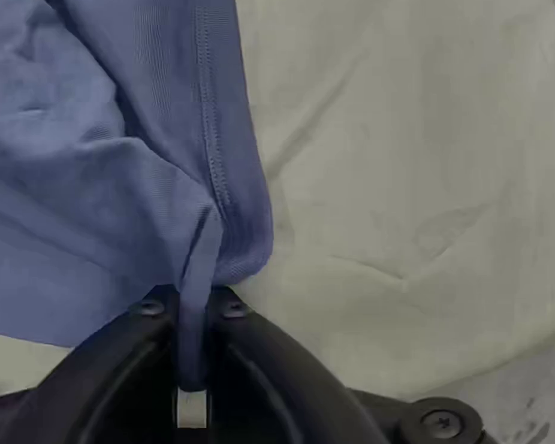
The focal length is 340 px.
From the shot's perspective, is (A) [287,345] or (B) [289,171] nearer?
(A) [287,345]

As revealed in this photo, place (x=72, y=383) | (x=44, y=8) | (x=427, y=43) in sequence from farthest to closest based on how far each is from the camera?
(x=427, y=43) > (x=44, y=8) > (x=72, y=383)

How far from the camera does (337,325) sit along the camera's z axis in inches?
4.75

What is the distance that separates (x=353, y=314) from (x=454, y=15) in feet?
0.464

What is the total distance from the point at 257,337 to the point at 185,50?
0.098 metres

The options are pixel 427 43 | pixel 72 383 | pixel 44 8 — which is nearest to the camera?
pixel 72 383

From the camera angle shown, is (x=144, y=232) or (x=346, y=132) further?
(x=346, y=132)

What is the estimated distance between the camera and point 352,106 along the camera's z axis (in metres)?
0.124

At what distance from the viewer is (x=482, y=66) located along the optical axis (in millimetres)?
132

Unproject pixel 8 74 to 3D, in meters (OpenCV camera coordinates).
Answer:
(-0.104, -0.054, 0.094)

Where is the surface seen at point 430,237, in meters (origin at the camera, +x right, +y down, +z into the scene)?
(0.057, 0.008, 0.123)

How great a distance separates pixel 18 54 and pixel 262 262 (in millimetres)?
125

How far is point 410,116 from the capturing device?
0.412 ft

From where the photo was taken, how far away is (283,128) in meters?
0.120

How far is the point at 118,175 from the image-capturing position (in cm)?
9.8

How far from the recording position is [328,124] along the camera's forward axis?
0.401 ft

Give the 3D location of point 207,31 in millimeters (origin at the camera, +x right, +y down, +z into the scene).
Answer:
(-24, -70, 110)

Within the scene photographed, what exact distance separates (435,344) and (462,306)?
17mm

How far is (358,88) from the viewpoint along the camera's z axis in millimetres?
125

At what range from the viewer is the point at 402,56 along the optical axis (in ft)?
0.423

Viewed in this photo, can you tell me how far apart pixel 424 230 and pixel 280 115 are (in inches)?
2.71

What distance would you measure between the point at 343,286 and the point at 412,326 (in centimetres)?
3.4
